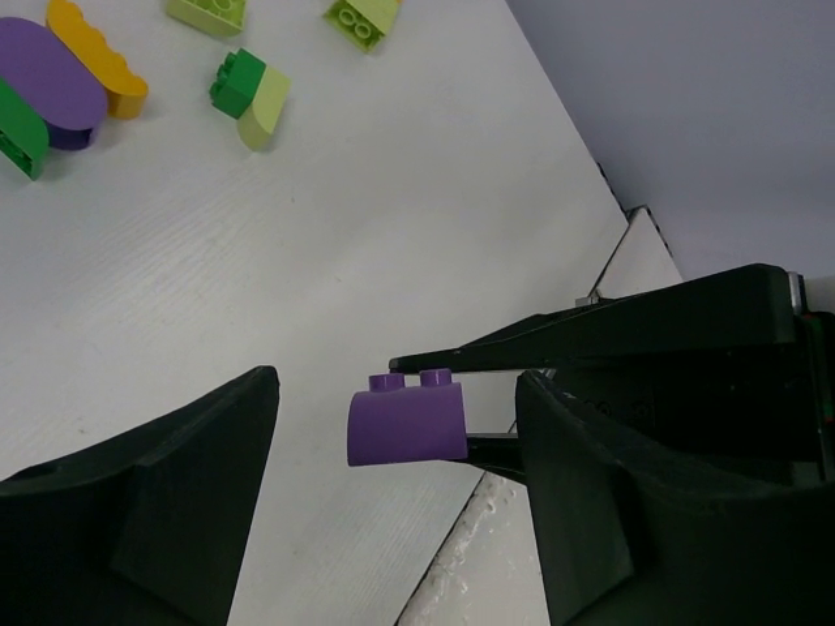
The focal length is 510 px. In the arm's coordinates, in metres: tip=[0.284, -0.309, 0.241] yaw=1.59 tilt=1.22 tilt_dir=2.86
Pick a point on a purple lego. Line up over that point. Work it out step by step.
Purple lego: at (398, 423)
Where the gripper would land: (185, 409)
Error right in the image ≈ 0.001 m
Error up in the image ≈ -0.013 m
Image right, in the arm's axes = (cos(yaw), sin(yaw)) = (cos(1.59), sin(1.59)) = (-0.019, 1.000)
Image up, in the arm's axes = (-sin(yaw), cos(yaw)) = (-1.000, -0.019)
Move = error right × image right + error up × image up = 0.001 × (-0.019, 1.000) + (-0.013) × (-1.000, -0.019) = (0.013, 0.001) m
Target = tip + move = (0.284, -0.309) + (0.013, 0.001) = (0.297, -0.308) m
Distance to move = √(0.013² + 0.001²) = 0.013 m
Lined up before the move (within 0.02 m)? 0.013 < 0.02, so yes
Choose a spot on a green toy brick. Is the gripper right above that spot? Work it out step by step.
Green toy brick: at (232, 90)
Where the gripper would land: (185, 409)
Error right in the image ≈ -0.002 m
Error up in the image ≈ 0.204 m
Image right, in the arm's axes = (cos(yaw), sin(yaw)) = (cos(1.59), sin(1.59)) = (-0.019, 1.000)
Image up, in the arm's axes = (-sin(yaw), cos(yaw)) = (-1.000, -0.019)
Move = error right × image right + error up × image up = -0.002 × (-0.019, 1.000) + 0.204 × (-1.000, -0.019) = (-0.204, -0.006) m
Target = tip + move = (0.284, -0.309) + (-0.204, -0.006) = (0.080, -0.315) m
Distance to move = √((-0.204)² + (-0.006)²) = 0.204 m
Lined up (within 0.02 m)? 0.204 ≥ 0.02, so no
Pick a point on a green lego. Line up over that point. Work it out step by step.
Green lego: at (363, 20)
Where the gripper would land: (185, 409)
Error right in the image ≈ 0.094 m
Error up in the image ≈ 0.315 m
Image right, in the arm's axes = (cos(yaw), sin(yaw)) = (cos(1.59), sin(1.59)) = (-0.019, 1.000)
Image up, in the arm's axes = (-sin(yaw), cos(yaw)) = (-1.000, -0.019)
Move = error right × image right + error up × image up = 0.094 × (-0.019, 1.000) + 0.315 × (-1.000, -0.019) = (-0.317, 0.088) m
Target = tip + move = (0.284, -0.309) + (-0.317, 0.088) = (-0.033, -0.221) m
Distance to move = √((-0.317)² + 0.088²) = 0.329 m
Lined up before the move (within 0.02 m)? 0.329 ≥ 0.02, so no
